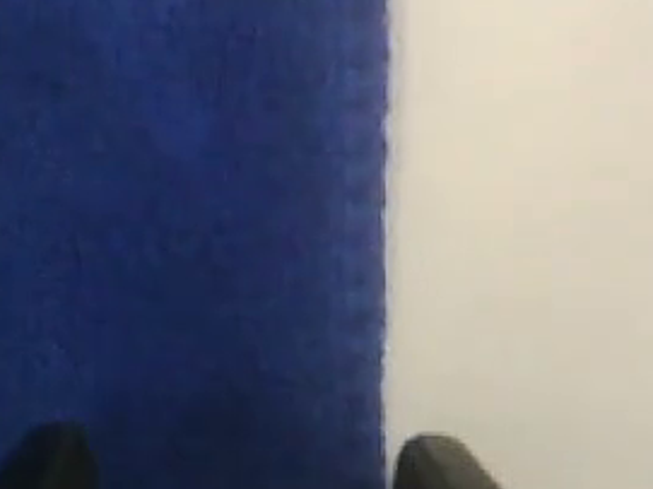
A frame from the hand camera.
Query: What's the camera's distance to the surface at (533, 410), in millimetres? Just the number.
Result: 130
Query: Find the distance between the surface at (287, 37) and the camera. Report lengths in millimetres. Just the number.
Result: 123
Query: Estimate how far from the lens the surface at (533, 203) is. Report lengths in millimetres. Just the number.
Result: 127
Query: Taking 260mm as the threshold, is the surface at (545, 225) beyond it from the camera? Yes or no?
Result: no
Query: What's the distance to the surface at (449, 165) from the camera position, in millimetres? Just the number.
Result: 127
